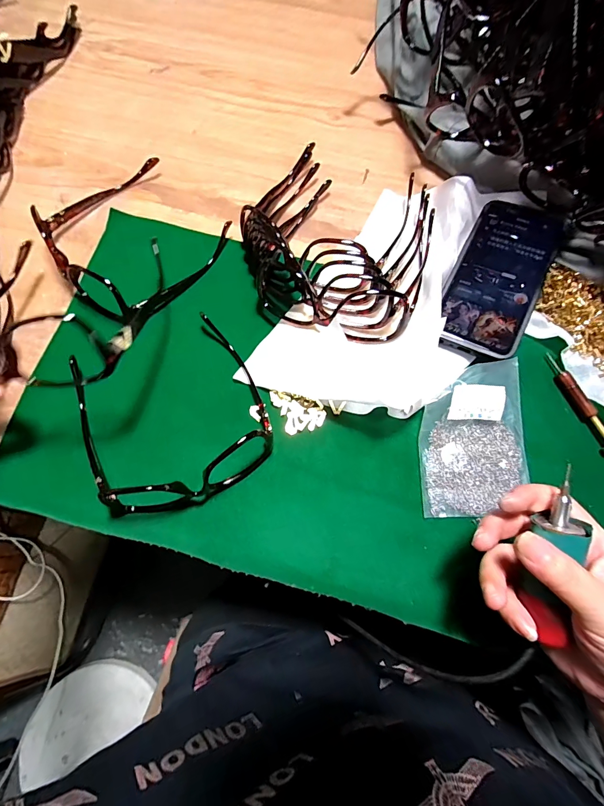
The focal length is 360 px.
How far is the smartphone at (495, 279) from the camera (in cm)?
33.1
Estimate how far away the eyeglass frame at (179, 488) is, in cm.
30.1
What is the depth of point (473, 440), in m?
0.287
